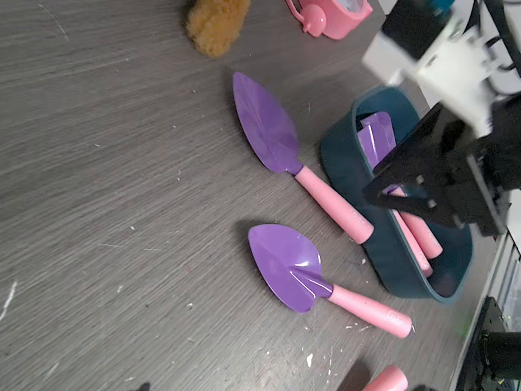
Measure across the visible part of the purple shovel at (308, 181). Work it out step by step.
Physical size ≈ 19.3 cm
Opposite edges: (233, 83), (349, 236)
Size in pixels = √((349 − 233)² + (236 − 83)²) = 192 px
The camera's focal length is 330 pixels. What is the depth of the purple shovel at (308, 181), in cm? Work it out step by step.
Distance = focal length × physical size / size in pixels = 330 × 19.3 / 192 = 33.2 cm
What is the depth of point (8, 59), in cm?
22.8
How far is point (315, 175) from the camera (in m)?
0.390
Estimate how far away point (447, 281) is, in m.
0.424
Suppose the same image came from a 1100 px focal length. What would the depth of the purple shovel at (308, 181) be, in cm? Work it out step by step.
Distance = focal length × physical size / size in pixels = 1100 × 19.3 / 192 = 110.6 cm
